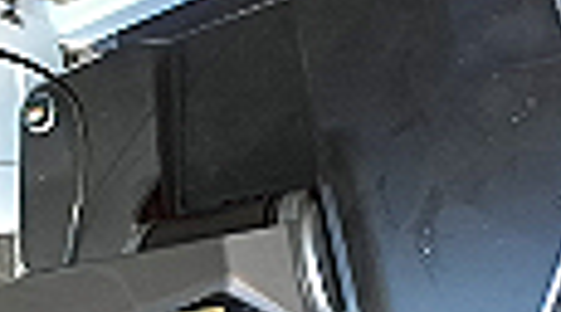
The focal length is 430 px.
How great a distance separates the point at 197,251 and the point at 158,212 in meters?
0.26

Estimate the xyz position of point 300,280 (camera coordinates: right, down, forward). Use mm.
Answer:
(14, 92, 314)

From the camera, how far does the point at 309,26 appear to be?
458 millimetres

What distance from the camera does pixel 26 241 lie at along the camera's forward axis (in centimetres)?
53.3

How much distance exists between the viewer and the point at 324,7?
0.46 m

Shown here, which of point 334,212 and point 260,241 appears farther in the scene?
point 334,212

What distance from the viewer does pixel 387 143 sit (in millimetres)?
403

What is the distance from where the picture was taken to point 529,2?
15.15 inches

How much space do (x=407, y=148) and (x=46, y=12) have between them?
67.9 centimetres

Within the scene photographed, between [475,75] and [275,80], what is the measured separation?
0.21 meters

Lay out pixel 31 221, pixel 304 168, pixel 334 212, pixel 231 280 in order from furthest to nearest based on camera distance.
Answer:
pixel 31 221 → pixel 304 168 → pixel 334 212 → pixel 231 280

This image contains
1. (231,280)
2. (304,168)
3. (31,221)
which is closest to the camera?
(231,280)

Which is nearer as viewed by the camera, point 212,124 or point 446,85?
point 446,85

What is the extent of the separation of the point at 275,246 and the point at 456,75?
23.4 cm

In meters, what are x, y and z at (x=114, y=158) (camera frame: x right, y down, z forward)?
(-0.202, 0.003, 0.511)

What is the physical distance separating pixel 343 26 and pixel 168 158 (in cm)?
24.6

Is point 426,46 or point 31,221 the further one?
point 31,221

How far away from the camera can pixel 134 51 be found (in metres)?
0.54

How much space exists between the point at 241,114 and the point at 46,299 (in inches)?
14.96

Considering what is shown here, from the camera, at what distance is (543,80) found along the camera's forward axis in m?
0.37

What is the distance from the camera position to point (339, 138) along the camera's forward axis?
16.54 inches

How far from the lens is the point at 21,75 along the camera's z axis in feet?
2.29

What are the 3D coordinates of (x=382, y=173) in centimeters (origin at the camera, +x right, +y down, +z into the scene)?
(9.5, 1.6, 39.9)
